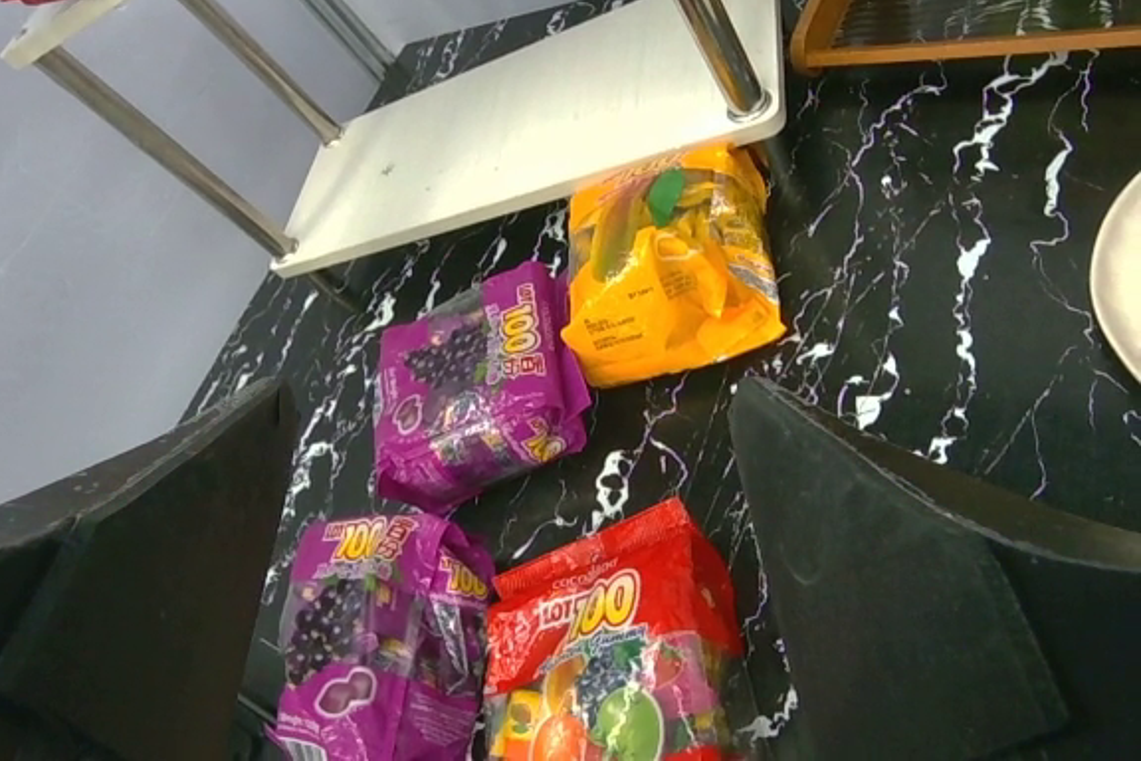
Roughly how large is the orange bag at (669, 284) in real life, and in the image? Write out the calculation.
Physical size ≈ 13.9 cm
Edge pixels: (643, 164), (688, 367)
Size in pixels = √((688 − 643)² + (367 − 164)²) = 208 px
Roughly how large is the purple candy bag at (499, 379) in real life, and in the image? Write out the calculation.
Physical size ≈ 14.8 cm
Edge pixels: (375, 436), (568, 348)
Size in pixels = √((568 − 375)² + (436 − 348)²) = 212 px
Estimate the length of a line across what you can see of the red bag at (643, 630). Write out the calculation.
Physical size ≈ 13.5 cm
Edge pixels: (490, 630), (737, 630)
Size in pixels = 737 − 490 = 247 px
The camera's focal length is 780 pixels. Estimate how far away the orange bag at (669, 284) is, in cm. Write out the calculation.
Depth = focal length × physical size ÷ size in pixels = 780 × 13.9 ÷ 208 = 52.1 cm
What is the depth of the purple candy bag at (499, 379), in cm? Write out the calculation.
Depth = focal length × physical size ÷ size in pixels = 780 × 14.8 ÷ 212 = 54.5 cm
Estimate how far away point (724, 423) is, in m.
0.475
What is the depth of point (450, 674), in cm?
45.2
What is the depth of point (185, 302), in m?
0.889
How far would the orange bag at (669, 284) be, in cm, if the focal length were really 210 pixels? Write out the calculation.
Depth = focal length × physical size ÷ size in pixels = 210 × 13.9 ÷ 208 = 14.0 cm
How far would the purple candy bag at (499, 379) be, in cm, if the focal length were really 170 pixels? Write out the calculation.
Depth = focal length × physical size ÷ size in pixels = 170 × 14.8 ÷ 212 = 11.9 cm
